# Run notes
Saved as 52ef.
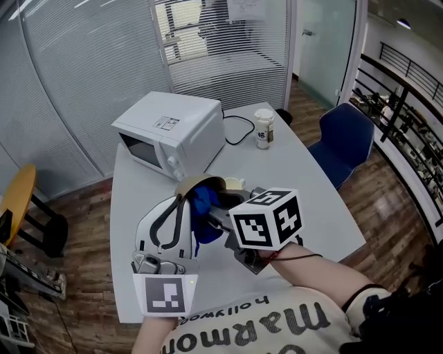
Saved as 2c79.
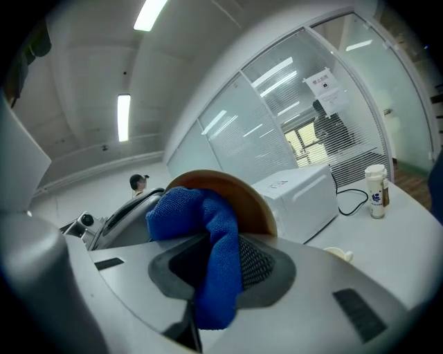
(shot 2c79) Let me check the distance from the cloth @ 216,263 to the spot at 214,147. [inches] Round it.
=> ~67 in
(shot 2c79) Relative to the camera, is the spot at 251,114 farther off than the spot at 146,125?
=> No
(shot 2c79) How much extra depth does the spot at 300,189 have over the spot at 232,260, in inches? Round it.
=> ~9 in
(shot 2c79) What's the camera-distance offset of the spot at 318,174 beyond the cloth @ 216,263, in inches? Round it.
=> ~9 in
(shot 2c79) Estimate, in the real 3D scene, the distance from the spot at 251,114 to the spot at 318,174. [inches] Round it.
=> ~46 in
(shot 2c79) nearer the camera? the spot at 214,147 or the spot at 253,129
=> The spot at 253,129
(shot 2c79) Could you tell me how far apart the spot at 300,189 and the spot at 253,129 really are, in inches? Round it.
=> ~44 in
